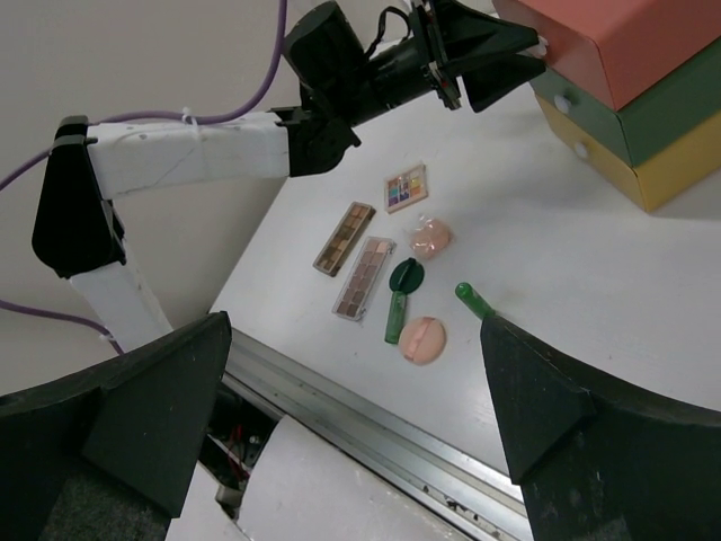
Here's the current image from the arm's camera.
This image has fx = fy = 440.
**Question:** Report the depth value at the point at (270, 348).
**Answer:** about 70.1 cm

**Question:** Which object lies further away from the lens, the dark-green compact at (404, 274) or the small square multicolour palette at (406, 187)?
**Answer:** the small square multicolour palette

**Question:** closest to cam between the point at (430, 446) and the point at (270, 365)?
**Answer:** the point at (430, 446)

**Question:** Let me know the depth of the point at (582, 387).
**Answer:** about 8.4 cm

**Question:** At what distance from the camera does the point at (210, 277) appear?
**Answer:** about 91.3 cm

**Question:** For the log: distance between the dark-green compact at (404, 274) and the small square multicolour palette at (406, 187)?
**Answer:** about 16.6 cm

